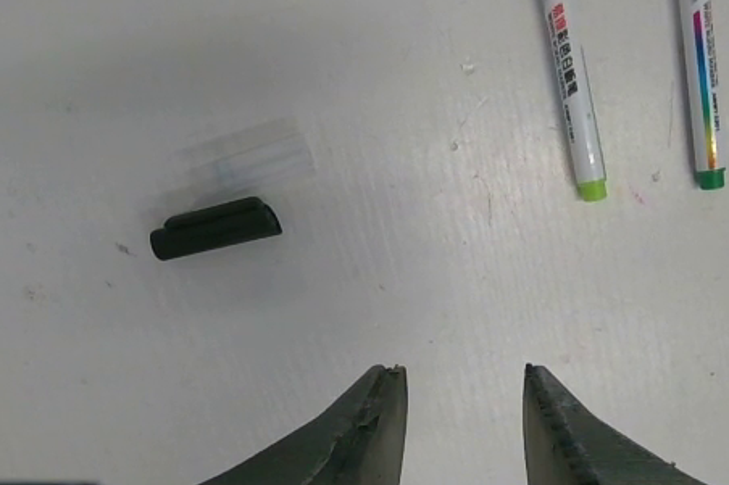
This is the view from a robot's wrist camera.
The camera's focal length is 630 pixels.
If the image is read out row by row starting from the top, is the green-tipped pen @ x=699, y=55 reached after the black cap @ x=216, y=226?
no
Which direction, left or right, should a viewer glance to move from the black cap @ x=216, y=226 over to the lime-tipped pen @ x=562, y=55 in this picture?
right
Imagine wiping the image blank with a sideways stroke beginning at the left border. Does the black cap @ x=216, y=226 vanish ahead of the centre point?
yes
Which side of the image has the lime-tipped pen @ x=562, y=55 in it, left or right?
right
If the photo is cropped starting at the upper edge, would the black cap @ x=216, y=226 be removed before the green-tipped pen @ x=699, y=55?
no
